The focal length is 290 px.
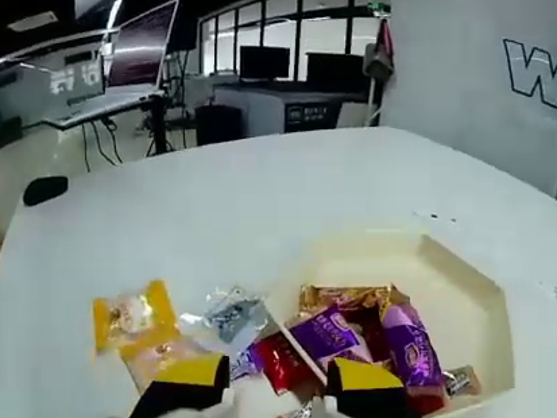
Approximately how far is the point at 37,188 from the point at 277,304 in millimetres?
482

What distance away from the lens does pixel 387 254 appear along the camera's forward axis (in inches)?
11.05

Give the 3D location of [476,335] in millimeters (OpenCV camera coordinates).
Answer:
(177, 108, 189)

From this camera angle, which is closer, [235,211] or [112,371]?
[112,371]

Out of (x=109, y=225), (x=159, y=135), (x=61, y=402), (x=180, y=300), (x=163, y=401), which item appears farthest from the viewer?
(x=159, y=135)

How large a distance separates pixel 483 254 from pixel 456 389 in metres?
0.238

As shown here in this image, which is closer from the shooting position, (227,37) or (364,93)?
(364,93)

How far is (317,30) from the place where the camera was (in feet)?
11.181

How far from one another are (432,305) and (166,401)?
24.3 centimetres

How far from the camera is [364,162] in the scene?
59.0cm

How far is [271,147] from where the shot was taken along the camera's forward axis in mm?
638

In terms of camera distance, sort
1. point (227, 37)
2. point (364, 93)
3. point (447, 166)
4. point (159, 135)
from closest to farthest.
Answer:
point (447, 166) → point (159, 135) → point (364, 93) → point (227, 37)

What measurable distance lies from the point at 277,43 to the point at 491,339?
4774 millimetres

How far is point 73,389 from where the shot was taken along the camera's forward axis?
0.439 ft

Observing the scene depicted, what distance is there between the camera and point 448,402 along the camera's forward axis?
130 mm

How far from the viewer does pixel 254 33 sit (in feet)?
14.185

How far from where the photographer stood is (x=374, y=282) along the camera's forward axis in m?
0.257

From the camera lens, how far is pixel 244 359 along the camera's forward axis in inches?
6.74

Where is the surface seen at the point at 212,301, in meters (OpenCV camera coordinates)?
(-0.057, 0.079, 0.231)

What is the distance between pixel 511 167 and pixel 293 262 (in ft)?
7.492

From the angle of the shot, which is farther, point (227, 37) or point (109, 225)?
point (227, 37)

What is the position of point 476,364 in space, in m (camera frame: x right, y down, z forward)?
(0.161, 0.121, 0.162)

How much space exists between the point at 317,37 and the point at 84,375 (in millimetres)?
4233
